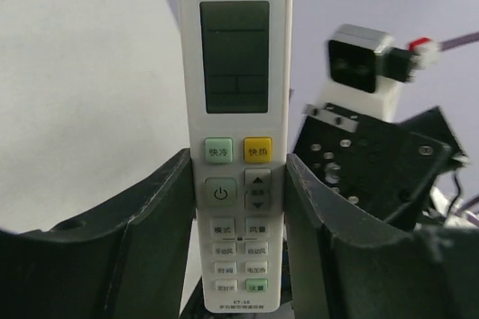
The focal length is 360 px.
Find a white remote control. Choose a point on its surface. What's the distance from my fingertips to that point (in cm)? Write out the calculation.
Where the fingertips would meet: pixel (238, 159), depth: about 14.9 cm
White remote control: pixel (235, 14), depth: about 10.9 cm
Ahead = object depth - fingertip depth = 10.9 - 14.9 = -4.0 cm
Right of the fingertips: about 0.0 cm
Down from the fingertips: about -4.9 cm
Distance = sqrt(ahead^2 + right^2 + down^2) = sqrt((-4.0)^2 + 0.0^2 + (-4.9)^2) = 6.3 cm
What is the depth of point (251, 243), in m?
0.144
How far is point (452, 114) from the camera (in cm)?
73.8
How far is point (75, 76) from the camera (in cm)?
43.1
